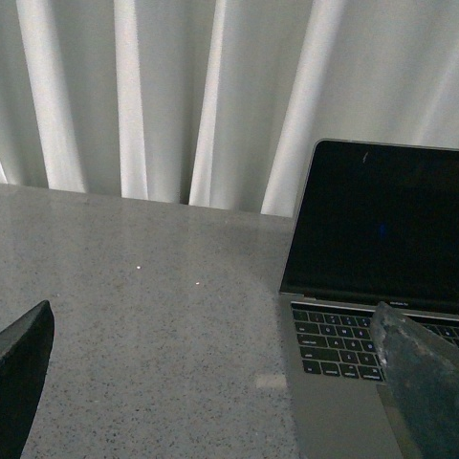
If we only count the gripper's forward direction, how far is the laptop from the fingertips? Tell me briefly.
11.7 inches ahead.
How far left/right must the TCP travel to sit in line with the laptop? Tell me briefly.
Roughly 8.7 inches right for the laptop.
